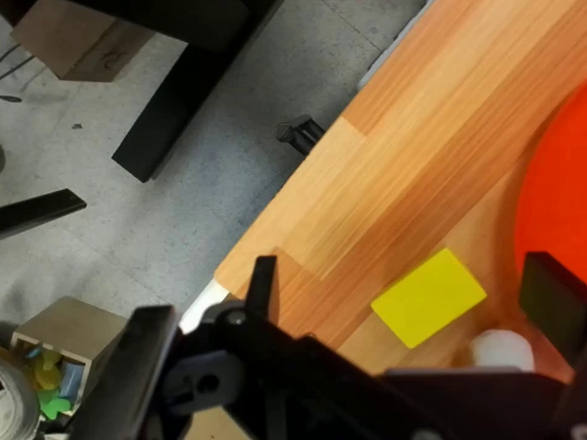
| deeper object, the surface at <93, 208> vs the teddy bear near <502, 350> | The surface at <93, 208> |
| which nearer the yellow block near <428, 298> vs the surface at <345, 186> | The yellow block near <428, 298> |
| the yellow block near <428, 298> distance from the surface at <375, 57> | 62.7cm |
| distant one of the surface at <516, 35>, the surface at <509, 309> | The surface at <509, 309> |
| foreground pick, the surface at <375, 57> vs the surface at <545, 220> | The surface at <545, 220> |
